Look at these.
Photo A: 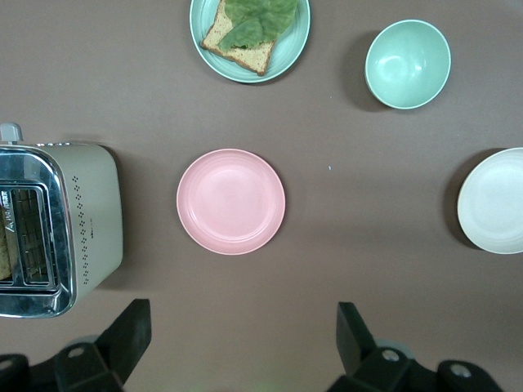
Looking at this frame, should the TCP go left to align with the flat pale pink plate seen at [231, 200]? Yes
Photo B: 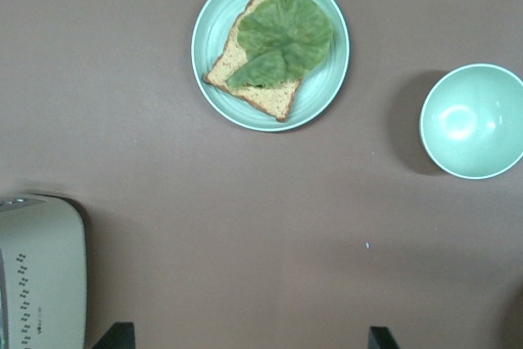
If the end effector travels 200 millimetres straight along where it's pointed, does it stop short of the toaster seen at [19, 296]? Yes
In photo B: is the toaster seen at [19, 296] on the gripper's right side No
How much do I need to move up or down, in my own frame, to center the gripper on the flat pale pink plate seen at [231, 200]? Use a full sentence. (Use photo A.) The TCP, moving up or down in the tool frame to center on the flat pale pink plate seen at [231, 200], needs to go 22 millimetres up.
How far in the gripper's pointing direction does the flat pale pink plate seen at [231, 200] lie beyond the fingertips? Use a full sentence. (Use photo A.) The approach-axis offset between the TCP and the flat pale pink plate seen at [231, 200] is 440 millimetres.
